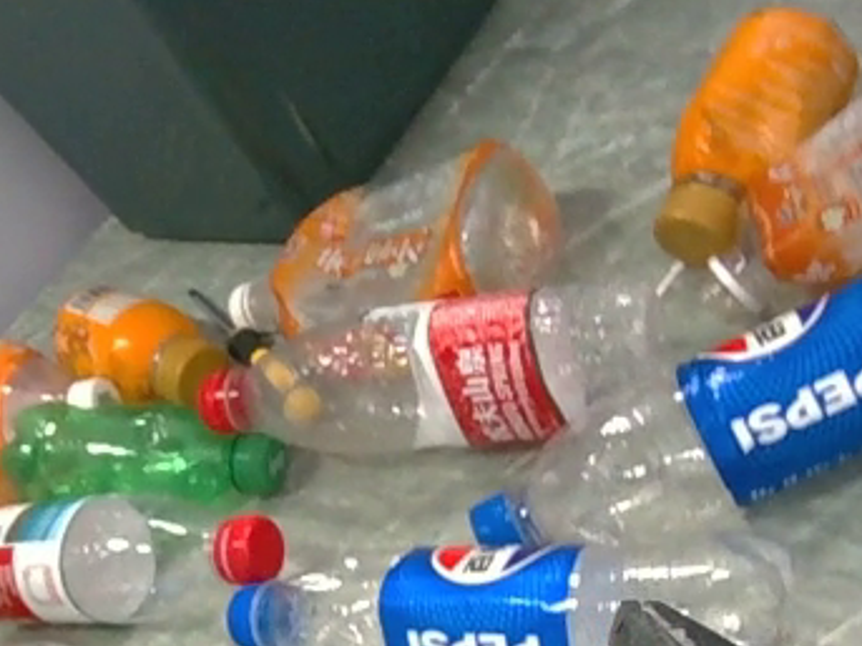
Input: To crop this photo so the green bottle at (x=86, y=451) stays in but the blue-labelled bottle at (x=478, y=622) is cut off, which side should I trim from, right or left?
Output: right
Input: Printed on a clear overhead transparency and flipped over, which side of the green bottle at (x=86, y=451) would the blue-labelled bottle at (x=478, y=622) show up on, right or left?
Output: left
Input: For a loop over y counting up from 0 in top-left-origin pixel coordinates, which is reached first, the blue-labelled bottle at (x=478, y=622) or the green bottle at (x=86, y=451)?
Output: the green bottle
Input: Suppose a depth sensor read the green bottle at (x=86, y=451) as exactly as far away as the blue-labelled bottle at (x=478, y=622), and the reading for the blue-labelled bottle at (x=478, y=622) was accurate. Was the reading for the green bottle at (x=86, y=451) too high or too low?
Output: too low
